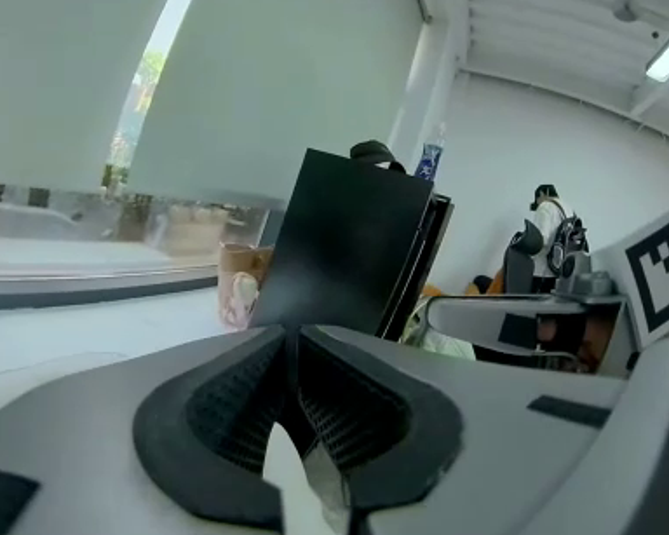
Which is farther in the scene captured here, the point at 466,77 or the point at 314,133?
the point at 466,77

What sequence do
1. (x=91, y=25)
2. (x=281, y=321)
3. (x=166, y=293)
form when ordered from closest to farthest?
1. (x=91, y=25)
2. (x=281, y=321)
3. (x=166, y=293)

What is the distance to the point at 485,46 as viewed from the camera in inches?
81.50

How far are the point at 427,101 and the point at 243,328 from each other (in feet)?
6.742

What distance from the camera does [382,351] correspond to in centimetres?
9.0

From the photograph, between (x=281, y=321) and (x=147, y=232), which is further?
(x=147, y=232)

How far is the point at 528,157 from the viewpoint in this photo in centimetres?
234.4

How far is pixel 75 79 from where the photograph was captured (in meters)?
0.290

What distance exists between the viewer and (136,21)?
1.021 feet

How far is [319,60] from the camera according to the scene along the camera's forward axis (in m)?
0.852

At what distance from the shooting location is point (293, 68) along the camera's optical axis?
2.513 feet

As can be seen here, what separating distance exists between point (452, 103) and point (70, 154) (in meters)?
3.273

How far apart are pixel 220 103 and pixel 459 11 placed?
7.972ft

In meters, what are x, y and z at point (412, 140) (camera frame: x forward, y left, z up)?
(1.877, -0.637, 0.957)

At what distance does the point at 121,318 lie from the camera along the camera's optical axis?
26.06 inches

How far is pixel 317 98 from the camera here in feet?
3.158

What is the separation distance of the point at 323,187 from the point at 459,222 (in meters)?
2.454

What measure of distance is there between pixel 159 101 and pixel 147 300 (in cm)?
66.8

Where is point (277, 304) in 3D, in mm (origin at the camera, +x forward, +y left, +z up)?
(778, 163, -111)

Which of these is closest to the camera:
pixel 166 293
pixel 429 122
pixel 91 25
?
pixel 91 25

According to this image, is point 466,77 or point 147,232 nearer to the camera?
point 147,232

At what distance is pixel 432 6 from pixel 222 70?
6.881ft

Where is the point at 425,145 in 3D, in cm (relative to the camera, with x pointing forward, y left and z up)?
(79.2, -31.4, 38.4)
